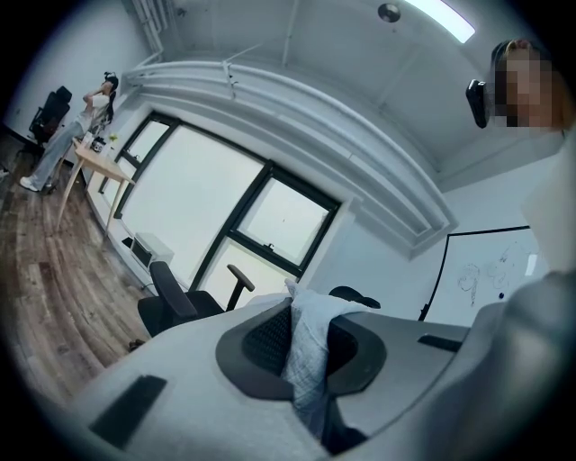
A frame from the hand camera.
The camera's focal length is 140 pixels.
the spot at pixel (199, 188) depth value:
133.3 cm.
